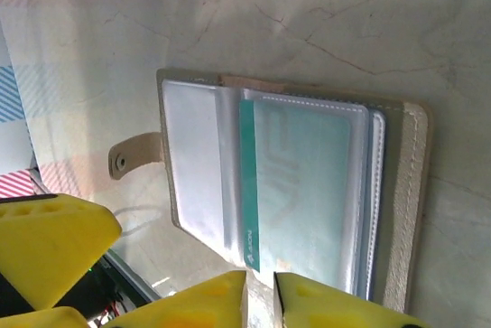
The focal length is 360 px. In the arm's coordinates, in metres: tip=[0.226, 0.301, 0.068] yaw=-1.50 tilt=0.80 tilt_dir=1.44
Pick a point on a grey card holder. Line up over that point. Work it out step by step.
Grey card holder: at (215, 145)
Where the gripper would land: (360, 222)
Error right in the image ≈ -0.088 m
Error up in the image ≈ 0.010 m
Image right, in the arm's axes = (cos(yaw), sin(yaw)) = (cos(-1.50), sin(-1.50)) = (0.071, -0.997)
Image up, in the arm's axes = (-sin(yaw), cos(yaw)) = (0.997, 0.071)
Move = error right × image right + error up × image up = -0.088 × (0.071, -0.997) + 0.010 × (0.997, 0.071) = (0.004, 0.088) m
Goal = tip + move = (0.226, 0.301) + (0.004, 0.088) = (0.230, 0.389) m
Distance to move = √(0.004² + 0.088²) = 0.088 m
Lined up to begin with (within 0.02 m)? 0.088 ≥ 0.02, so no
